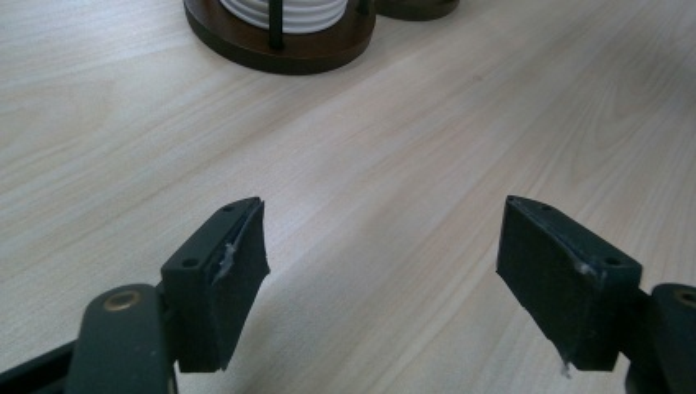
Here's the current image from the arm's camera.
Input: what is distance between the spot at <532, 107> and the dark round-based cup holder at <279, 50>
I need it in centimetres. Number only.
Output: 15.4
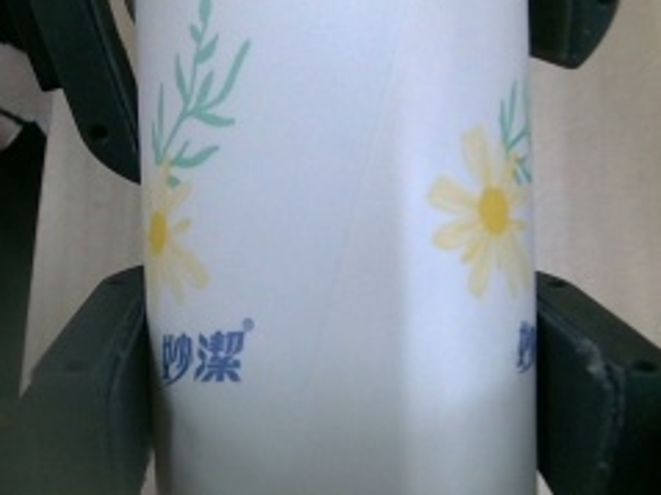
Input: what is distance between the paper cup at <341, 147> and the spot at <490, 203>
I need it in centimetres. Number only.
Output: 1.8
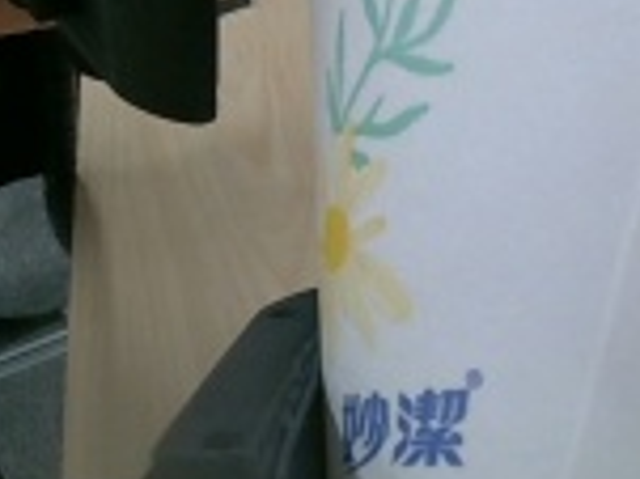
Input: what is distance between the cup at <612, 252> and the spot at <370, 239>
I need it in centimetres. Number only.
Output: 1.8
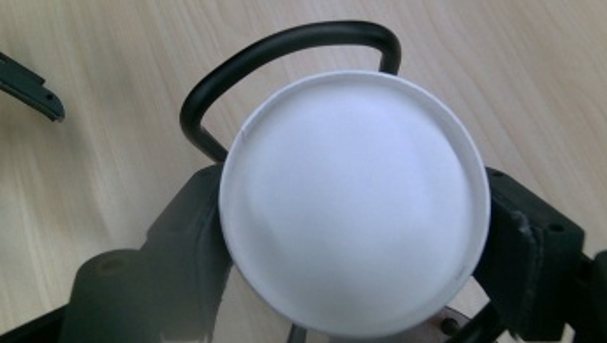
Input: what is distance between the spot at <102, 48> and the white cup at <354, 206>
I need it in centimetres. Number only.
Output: 24.2
